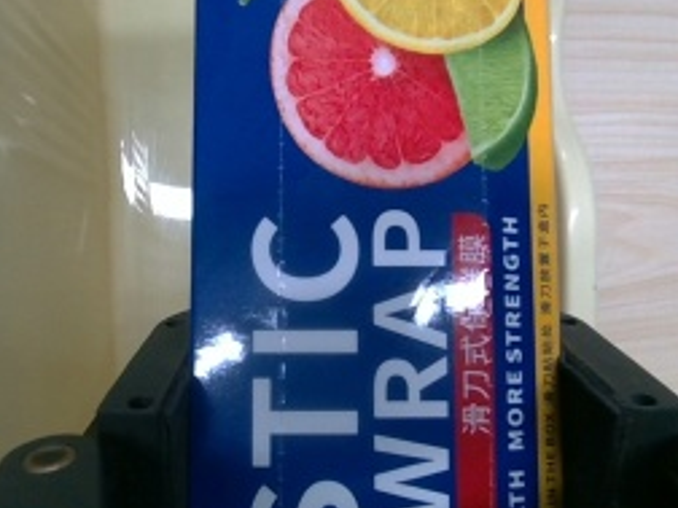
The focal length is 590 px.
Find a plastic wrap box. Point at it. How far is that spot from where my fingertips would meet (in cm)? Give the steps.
Where the fingertips would meet: at (359, 350), depth ≈ 11.4 cm
Plastic wrap box: at (364, 323), depth ≈ 8.2 cm
Forward = object depth − fingertip depth = 8.2 − 11.4 = -3.2 cm
Right of the fingertips ≈ -0.2 cm
Down from the fingertips ≈ -0.6 cm
Straight-line distance = √(forward² + right² + down²) = √((-3.2)² + (-0.2)² + (-0.6)²) = 3.3 cm
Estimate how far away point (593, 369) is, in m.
0.080
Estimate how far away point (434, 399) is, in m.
0.081
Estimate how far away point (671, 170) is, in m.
0.327
